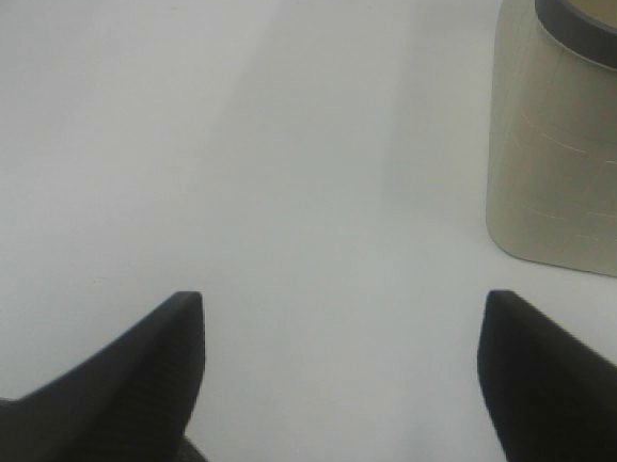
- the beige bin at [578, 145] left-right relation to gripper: Right
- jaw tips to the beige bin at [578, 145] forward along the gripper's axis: 19.1 cm
